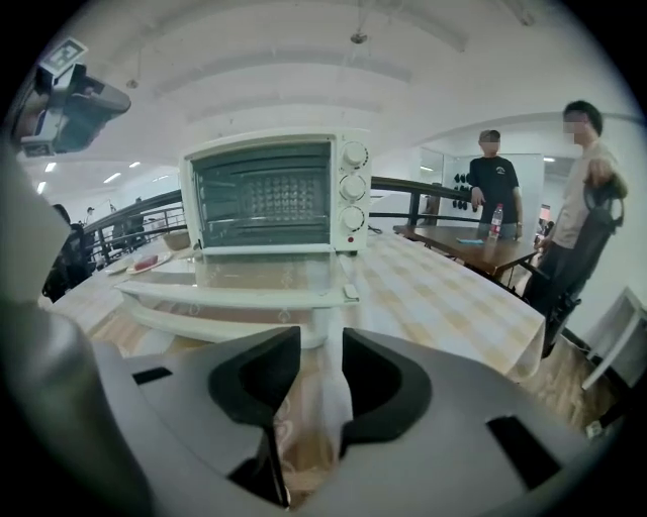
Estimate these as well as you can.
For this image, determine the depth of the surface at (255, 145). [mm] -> Maybe 252 mm.
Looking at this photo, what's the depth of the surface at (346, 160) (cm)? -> Somewhere near 26.4 cm.
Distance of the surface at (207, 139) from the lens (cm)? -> About 355.9 cm from the camera.
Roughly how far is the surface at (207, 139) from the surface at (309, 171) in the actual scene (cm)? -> Close to 620.8 cm.
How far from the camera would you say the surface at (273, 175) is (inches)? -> 12.7 in from the camera.
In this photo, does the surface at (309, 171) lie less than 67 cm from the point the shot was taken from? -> yes
